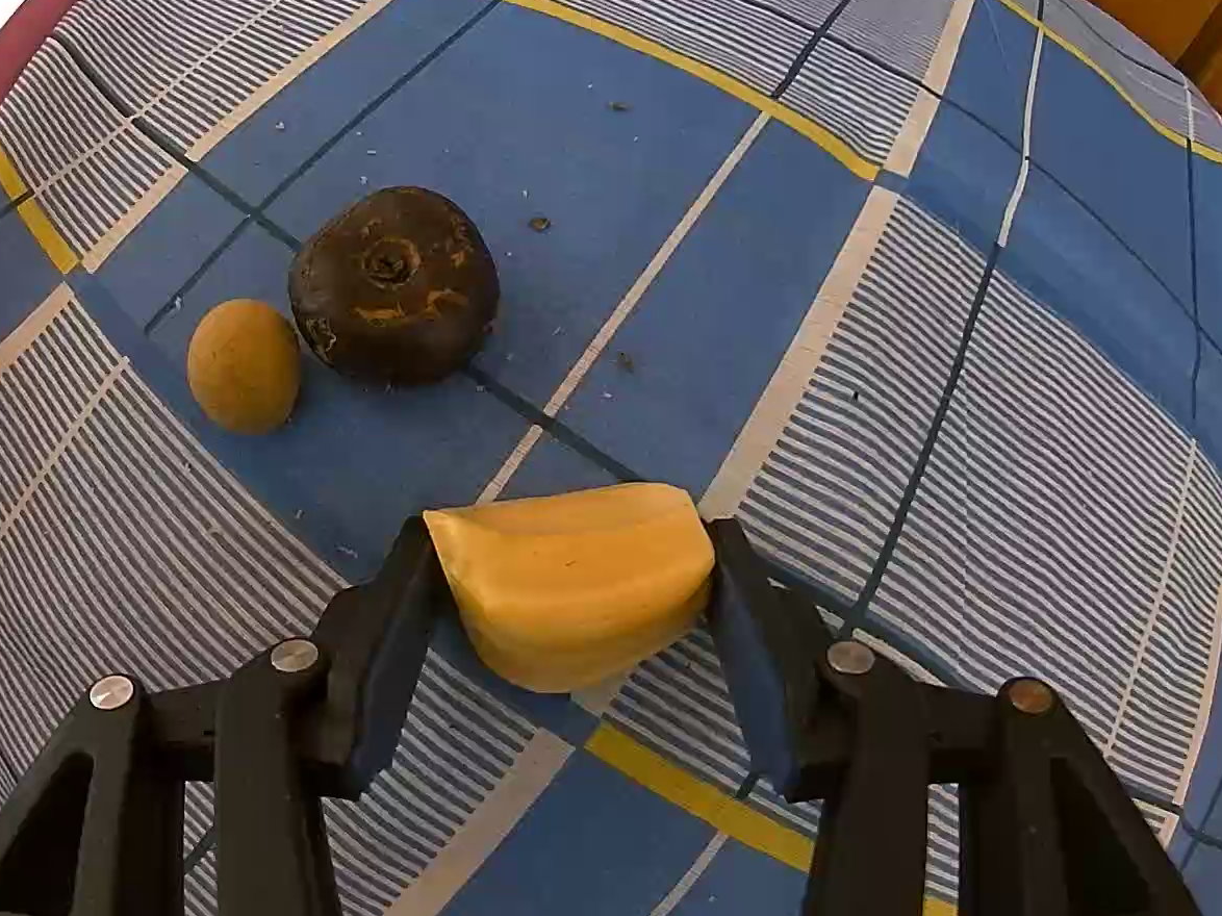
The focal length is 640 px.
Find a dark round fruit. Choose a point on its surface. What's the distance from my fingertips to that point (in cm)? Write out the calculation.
Where the fingertips would meet: pixel (576, 539), depth ≈ 12.9 cm
Dark round fruit: pixel (396, 281), depth ≈ 11.8 cm
Forward = object depth - fingertip depth = 11.8 - 12.9 = -1.1 cm
Right of the fingertips ≈ -3.4 cm
Down from the fingertips ≈ -5.2 cm
Straight-line distance = √(forward² + right² + down²) = √((-1.1)² + (-3.4)² + (-5.2)²) = 6.3 cm
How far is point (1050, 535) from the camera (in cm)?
11.8
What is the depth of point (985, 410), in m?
0.131
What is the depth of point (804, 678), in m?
0.071
